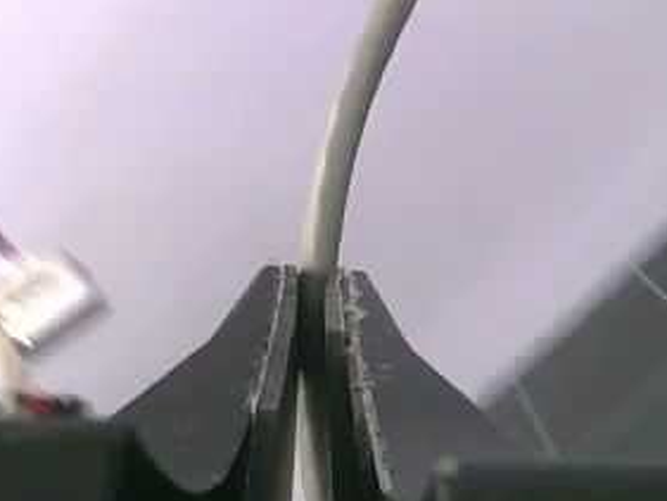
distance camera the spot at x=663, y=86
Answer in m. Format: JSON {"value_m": 0.63}
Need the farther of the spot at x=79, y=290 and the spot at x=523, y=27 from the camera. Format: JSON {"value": "spot at x=523, y=27"}
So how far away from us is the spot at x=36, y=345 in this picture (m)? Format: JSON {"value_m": 0.39}
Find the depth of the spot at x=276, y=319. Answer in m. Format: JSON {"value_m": 0.12}
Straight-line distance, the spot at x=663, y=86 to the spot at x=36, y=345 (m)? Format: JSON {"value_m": 0.45}
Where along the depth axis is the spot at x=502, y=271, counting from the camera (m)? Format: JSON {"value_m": 0.67}
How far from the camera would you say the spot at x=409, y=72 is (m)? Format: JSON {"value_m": 0.62}
